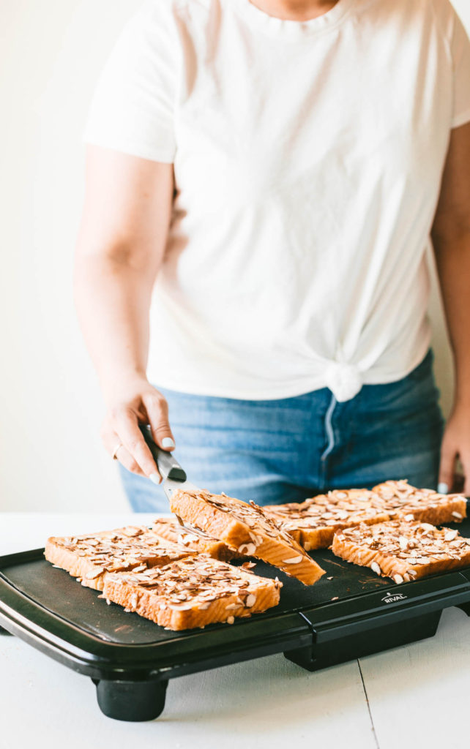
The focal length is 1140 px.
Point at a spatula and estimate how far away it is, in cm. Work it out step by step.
Position in the image: (169, 472)
Edges: (146, 424), (200, 535)
Size in the image = √((200 − 146)² + (535 − 424)²) = 123 px
True size ≈ 11.6 cm
Depth = focal length × true size ÷ size in the image = 1140 × 11.6 ÷ 123 = 107.5 cm
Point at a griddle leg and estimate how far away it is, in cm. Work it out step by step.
Position in the image: (131, 698)
Edges: (97, 696), (164, 701)
Size in the image = √((164 − 97)² + (701 − 696)²) = 67 px
True size ≈ 5.2 cm
Depth = focal length × true size ÷ size in the image = 1140 × 5.2 ÷ 67 = 88.5 cm
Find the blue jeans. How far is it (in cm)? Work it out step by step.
Position in the image: (303, 442)
Edges: (121, 467), (442, 425)
Size in the image = √((442 − 121)² + (467 − 425)²) = 324 px
True size ≈ 38.8 cm
Depth = focal length × true size ÷ size in the image = 1140 × 38.8 ÷ 324 = 136.5 cm
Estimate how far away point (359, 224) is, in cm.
130.9
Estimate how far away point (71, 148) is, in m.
1.76
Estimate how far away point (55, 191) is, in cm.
177.1
